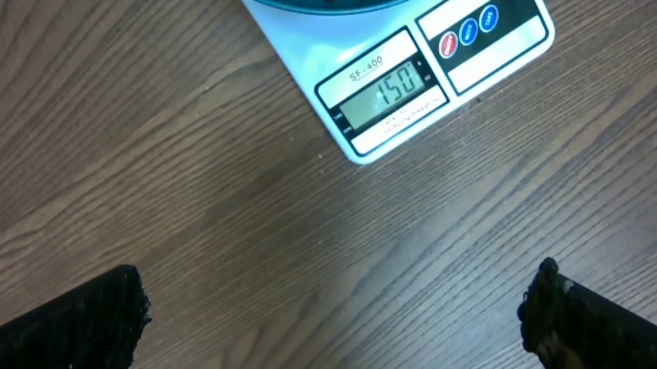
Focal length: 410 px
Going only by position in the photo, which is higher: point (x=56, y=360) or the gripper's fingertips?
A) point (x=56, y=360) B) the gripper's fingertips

B) the gripper's fingertips

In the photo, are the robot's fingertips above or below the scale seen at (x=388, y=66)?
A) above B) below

B) below

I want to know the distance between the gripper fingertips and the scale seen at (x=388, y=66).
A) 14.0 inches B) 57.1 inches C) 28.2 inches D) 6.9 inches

D) 6.9 inches

